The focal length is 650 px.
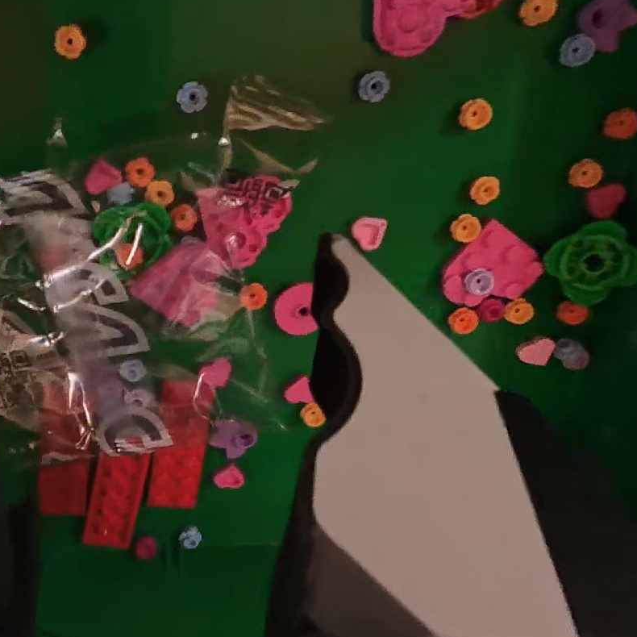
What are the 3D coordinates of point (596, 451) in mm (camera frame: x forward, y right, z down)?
(231, 78, 41)

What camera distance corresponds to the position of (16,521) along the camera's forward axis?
19.5cm

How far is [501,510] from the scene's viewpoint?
8.2 cm

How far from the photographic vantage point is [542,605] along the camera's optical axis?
7.3cm

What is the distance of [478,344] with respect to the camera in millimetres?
218

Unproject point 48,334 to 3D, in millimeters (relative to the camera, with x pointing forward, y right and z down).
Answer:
(171, -78, 5)

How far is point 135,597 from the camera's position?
20.5 centimetres

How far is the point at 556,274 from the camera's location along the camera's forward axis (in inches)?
8.10

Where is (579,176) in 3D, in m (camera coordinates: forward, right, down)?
(0.197, 0.064, -0.038)

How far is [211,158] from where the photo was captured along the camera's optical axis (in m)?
0.168

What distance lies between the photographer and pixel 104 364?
0.588 feet

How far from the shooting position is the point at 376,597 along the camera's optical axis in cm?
7.0
